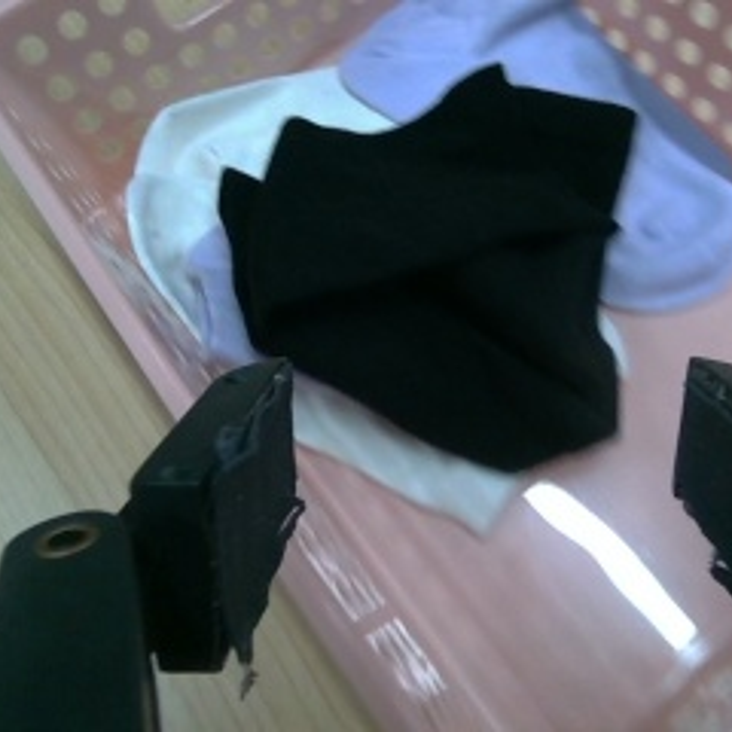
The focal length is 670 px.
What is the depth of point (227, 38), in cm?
25.0
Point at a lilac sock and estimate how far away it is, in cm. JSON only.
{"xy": [684, 211], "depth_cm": 24.1}
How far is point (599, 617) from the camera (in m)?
0.202
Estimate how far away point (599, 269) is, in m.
0.235
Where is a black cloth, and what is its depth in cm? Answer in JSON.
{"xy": [419, 236], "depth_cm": 22.1}
